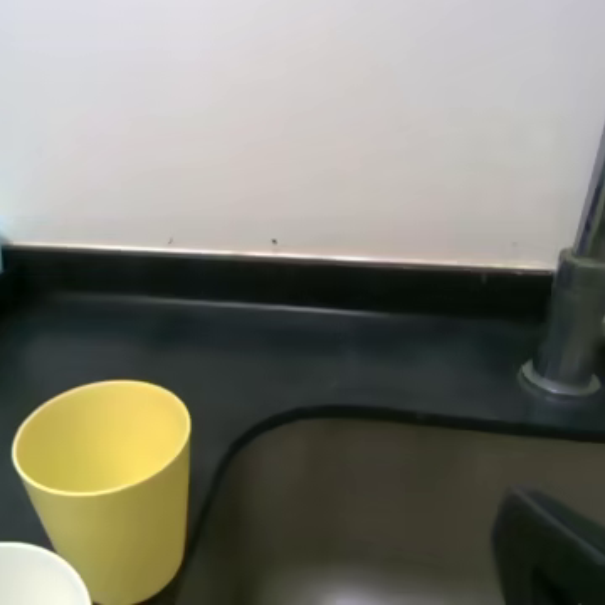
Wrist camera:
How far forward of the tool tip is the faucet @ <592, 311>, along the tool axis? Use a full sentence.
To be level with the faucet @ <592, 311>, the gripper must still advance 254 mm.
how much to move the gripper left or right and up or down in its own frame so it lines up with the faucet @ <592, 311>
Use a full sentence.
The sideways and vertical offset from the gripper's axis to the faucet @ <592, 311> is 239 mm right and 98 mm down.
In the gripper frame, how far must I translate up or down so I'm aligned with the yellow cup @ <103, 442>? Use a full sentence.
The gripper's vertical error to the yellow cup @ <103, 442>, expressed in its own frame, is 115 mm down.
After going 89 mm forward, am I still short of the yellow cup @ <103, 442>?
Yes
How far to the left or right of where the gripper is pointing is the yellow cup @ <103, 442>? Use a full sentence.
The off-center distance of the yellow cup @ <103, 442> from the gripper centerline is 65 mm left.
